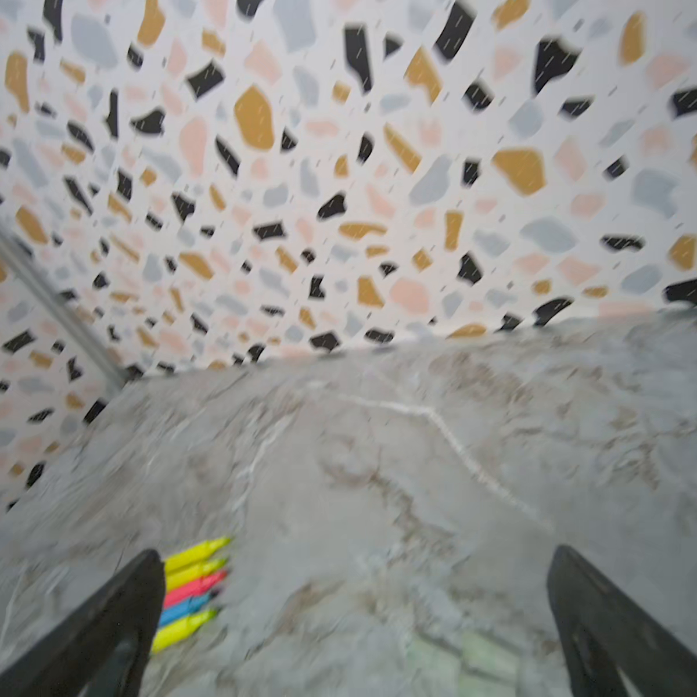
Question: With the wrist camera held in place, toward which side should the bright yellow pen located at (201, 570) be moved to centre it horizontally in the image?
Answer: right

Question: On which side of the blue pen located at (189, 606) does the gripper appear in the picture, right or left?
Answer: right

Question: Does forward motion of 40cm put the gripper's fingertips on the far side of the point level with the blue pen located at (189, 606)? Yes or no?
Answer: yes

